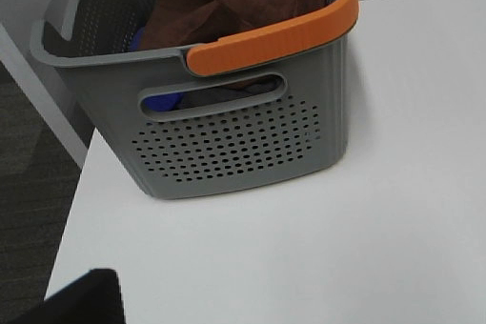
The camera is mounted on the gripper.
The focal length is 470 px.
am I lined up on the grey perforated basket seen at (282, 133) to within 4 centimetres
Return a boolean.
=> False
How far ahead, along the approach direction, is the grey perforated basket seen at (282, 133) from the gripper fingers? Roughly is fine.
=> 32 centimetres.
